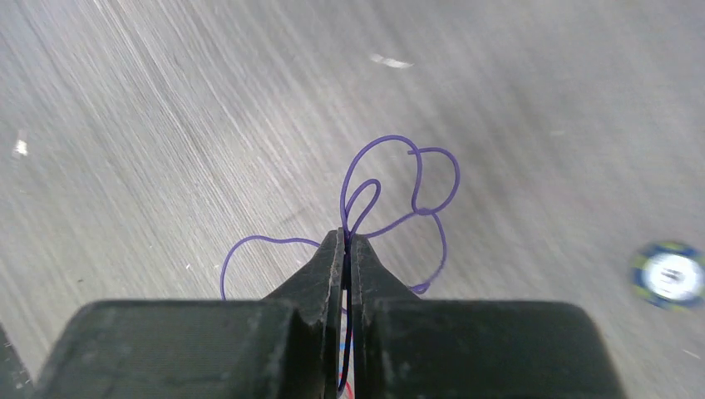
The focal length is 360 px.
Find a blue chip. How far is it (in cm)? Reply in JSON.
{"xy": [669, 262], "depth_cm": 21.3}
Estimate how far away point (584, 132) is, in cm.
21.7
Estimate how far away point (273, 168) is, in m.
0.250
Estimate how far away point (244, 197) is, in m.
0.254
